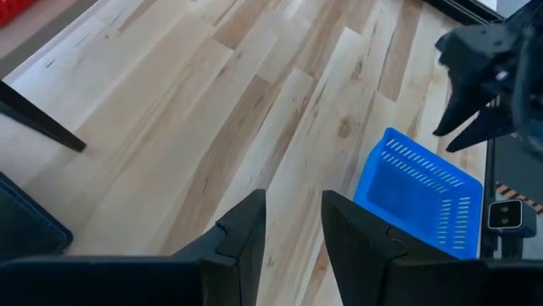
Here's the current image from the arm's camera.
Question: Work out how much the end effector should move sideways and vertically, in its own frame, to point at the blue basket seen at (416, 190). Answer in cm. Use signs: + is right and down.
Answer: [+19.8, +13.0]

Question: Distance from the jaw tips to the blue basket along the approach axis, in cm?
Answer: 26.4

